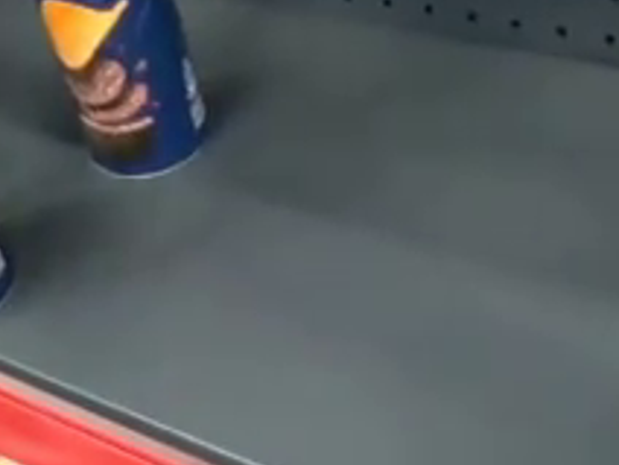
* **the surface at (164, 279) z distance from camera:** 43.0 cm
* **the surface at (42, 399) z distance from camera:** 38.5 cm
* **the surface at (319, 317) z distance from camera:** 40.3 cm
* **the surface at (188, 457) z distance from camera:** 35.3 cm
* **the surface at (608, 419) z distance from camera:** 35.1 cm
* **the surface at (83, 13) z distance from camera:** 42.1 cm
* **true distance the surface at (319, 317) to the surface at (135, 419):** 8.8 cm
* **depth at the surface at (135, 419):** 37.5 cm
